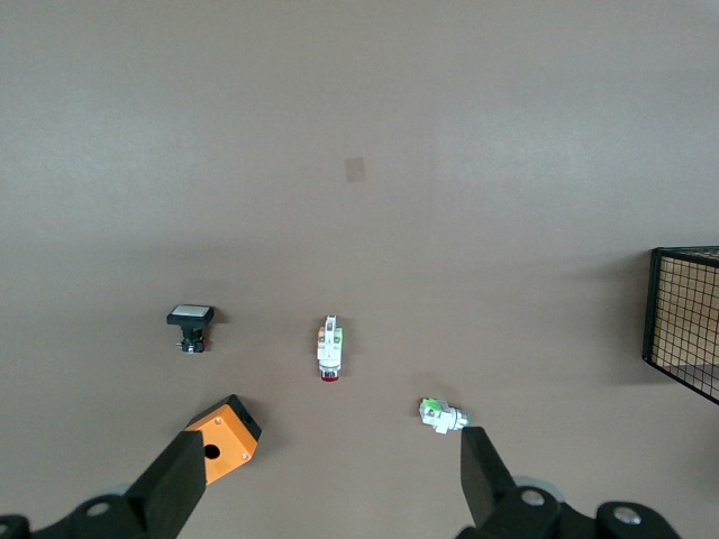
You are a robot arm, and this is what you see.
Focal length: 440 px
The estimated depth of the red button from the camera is 55 centimeters.
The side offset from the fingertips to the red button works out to 3 centimeters to the left.
